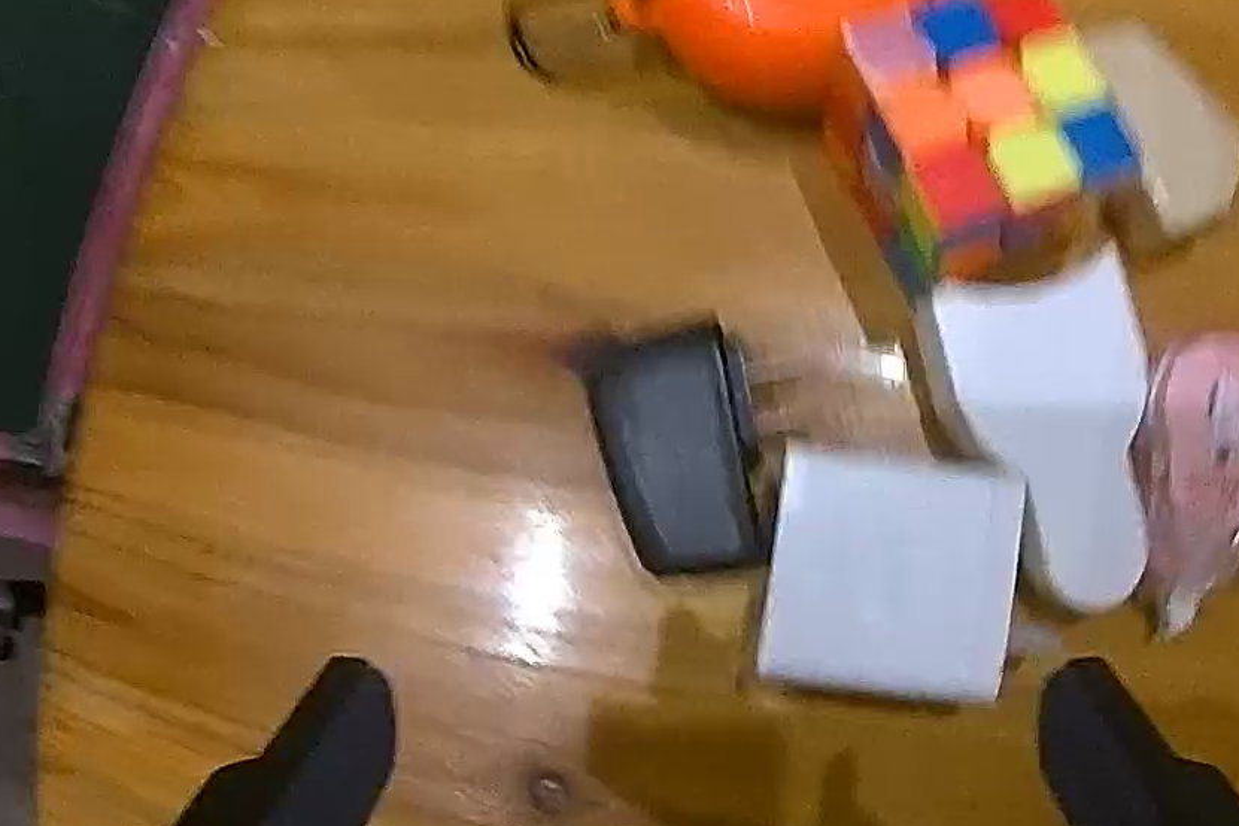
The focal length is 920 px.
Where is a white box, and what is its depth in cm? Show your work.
Position in the image: (893, 598)
Opposite edges: (769, 562), (1011, 591)
Apparent span = √((1011 - 769)² + (591 - 562)²) = 244 px
Real span ≈ 5.4 cm
Distance from the camera = focal length · real span / apparent span = 920 · 5.4 / 244 = 20.4 cm
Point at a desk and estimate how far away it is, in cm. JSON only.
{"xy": [439, 263], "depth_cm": 24.3}
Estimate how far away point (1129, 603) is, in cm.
21.9
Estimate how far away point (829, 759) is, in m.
0.217
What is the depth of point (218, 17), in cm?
26.3
